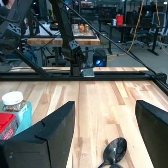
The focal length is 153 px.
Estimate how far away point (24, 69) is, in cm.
79.3
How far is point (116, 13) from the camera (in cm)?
413.4
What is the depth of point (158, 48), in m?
4.884
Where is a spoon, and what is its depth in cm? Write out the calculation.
Position in the image: (114, 150)
Edges: (104, 150), (123, 157)
Apparent size = √((123 − 104)² + (157 − 150)²) = 20 px
Real size ≈ 4.6 cm
Depth = focal length × real size ÷ apparent size = 153 × 4.6 ÷ 20 = 35.2 cm
